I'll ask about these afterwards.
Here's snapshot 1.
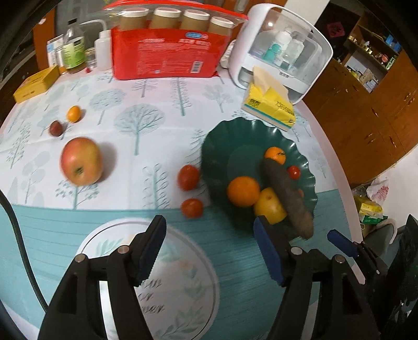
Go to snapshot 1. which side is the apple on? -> Left.
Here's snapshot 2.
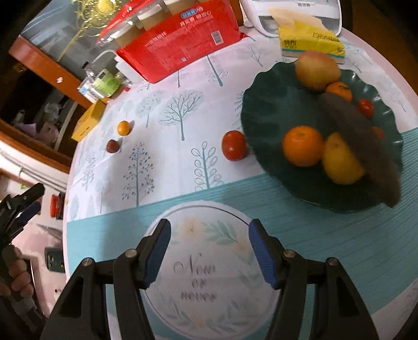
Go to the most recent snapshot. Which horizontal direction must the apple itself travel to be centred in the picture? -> Left.
